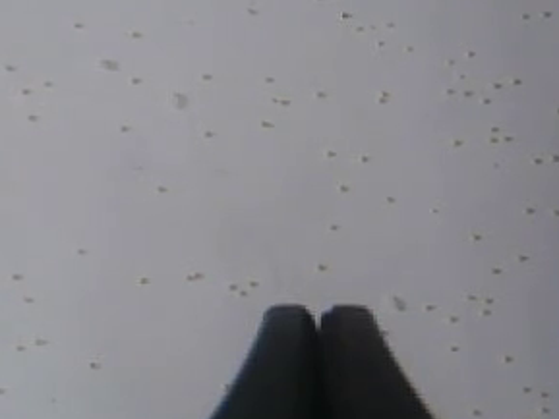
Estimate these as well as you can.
Give me the depth of the point at x=18, y=356. Round it.
Answer: 11in
If I'm looking through this camera, how far away is the point at x=120, y=178? Round it.
Answer: 11in
From this vantage point, how far off is the point at x=480, y=275? Round it.
Answer: 12in
What distance is the point at x=463, y=246 from the camera at? Round it.
Answer: 12in
Please report the distance between the lens and the point at x=275, y=182. Round it.
Answer: 11in
How far apart are the point at x=275, y=182 and the point at x=530, y=83 in real space, point to point? Round it.
Answer: 3in
is the point at x=248, y=53 further away than 20in from cam
(yes/no)
Answer: No
How far from the camera would you say the point at x=530, y=83 is? Round it.
Answer: 12in
